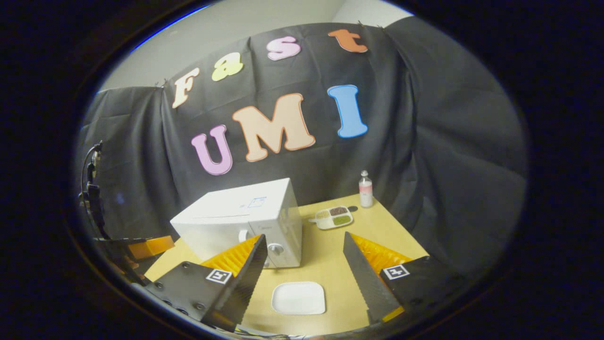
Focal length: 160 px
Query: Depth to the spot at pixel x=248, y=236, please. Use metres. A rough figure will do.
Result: In this image, the depth of the spot at pixel x=248, y=236 is roughly 0.33m.
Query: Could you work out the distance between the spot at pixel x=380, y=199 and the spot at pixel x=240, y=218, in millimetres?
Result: Going straight from the spot at pixel x=380, y=199 to the spot at pixel x=240, y=218 covers 747mm.
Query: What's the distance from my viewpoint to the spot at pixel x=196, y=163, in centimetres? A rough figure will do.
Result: The spot at pixel x=196, y=163 lies at roughly 72cm from the camera.
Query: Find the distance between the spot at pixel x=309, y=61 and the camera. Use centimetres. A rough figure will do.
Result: The spot at pixel x=309, y=61 is at a depth of 56cm.
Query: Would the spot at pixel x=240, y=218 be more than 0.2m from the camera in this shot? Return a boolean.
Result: true
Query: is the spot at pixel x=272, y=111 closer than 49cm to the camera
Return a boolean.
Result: false
